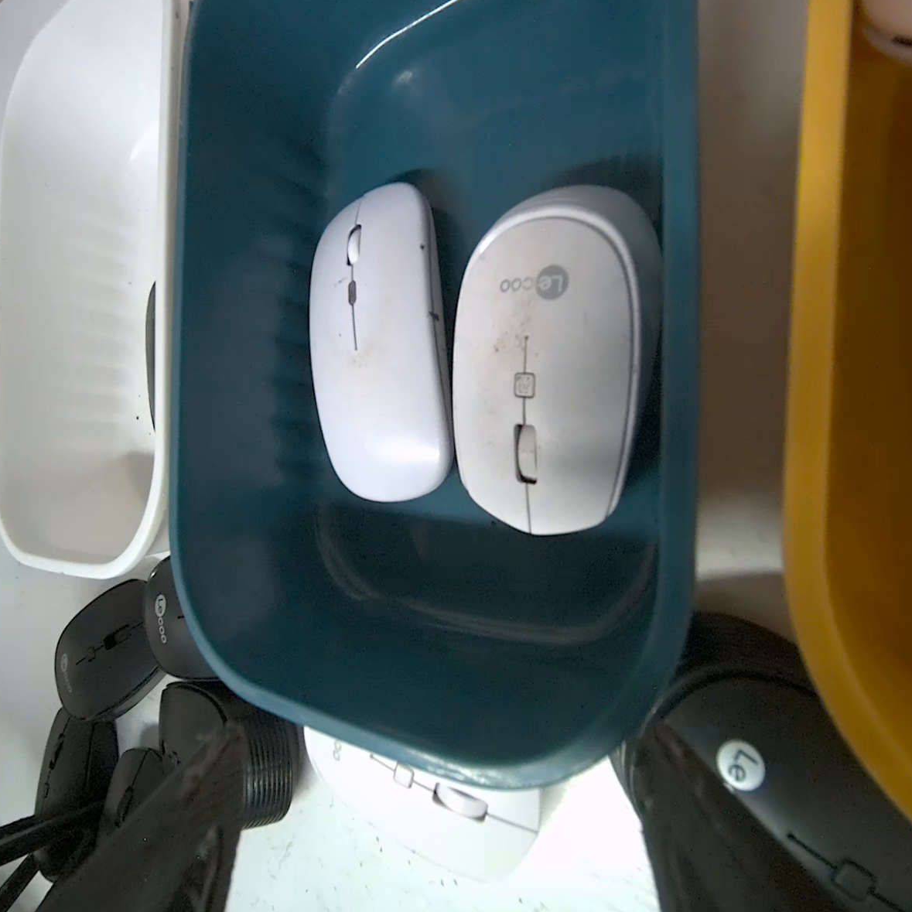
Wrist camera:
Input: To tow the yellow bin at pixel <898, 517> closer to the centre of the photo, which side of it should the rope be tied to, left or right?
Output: Left
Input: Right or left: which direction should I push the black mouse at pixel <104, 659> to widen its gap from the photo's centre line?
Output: Left
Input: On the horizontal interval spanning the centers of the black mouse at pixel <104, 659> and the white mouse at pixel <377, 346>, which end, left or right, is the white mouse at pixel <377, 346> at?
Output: Right
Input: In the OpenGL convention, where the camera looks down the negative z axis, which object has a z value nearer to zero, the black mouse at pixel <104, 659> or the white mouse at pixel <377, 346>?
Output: The white mouse
